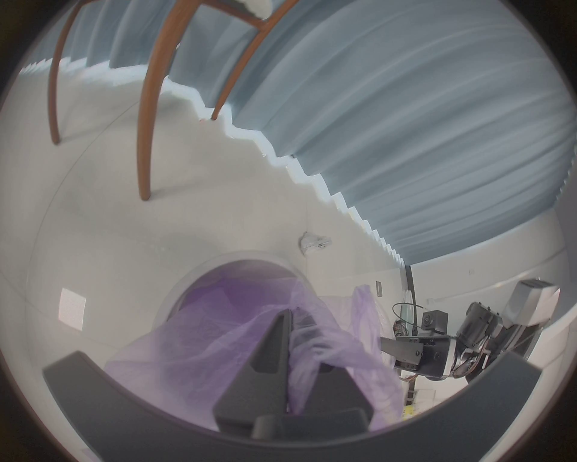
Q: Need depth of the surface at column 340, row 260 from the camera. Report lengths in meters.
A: 0.762 m
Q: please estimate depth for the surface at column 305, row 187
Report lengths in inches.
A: 29.5 in
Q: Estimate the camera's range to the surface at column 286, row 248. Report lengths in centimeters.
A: 55.0 cm
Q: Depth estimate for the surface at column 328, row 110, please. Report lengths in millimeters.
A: 425 mm
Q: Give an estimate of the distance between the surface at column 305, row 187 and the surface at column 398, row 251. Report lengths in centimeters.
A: 148.1 cm
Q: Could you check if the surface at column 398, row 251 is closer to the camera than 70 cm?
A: no
